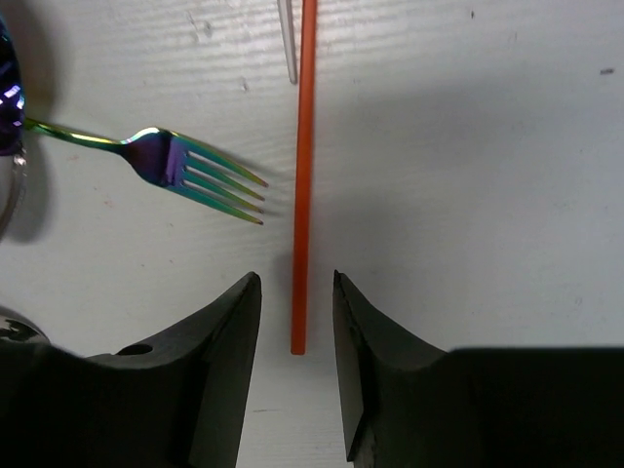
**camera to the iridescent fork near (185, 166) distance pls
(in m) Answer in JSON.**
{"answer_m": 0.151}

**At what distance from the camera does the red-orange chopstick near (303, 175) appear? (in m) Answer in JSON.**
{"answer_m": 0.150}

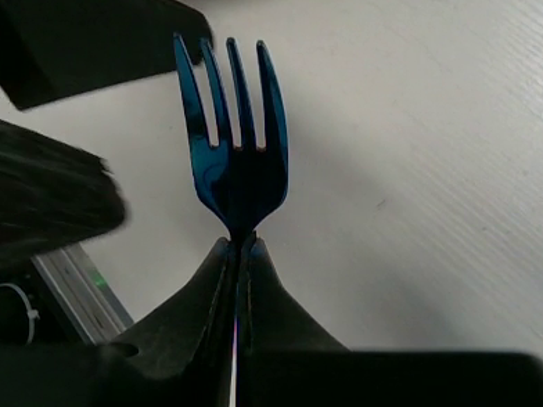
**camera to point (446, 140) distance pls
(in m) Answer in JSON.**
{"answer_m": 0.292}

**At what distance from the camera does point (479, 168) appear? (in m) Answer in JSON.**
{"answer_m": 0.283}

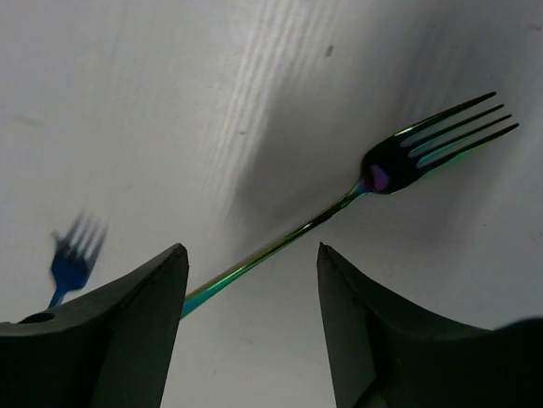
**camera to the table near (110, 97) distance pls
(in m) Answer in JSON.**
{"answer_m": 0.173}

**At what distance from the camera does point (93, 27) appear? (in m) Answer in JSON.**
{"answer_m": 0.162}

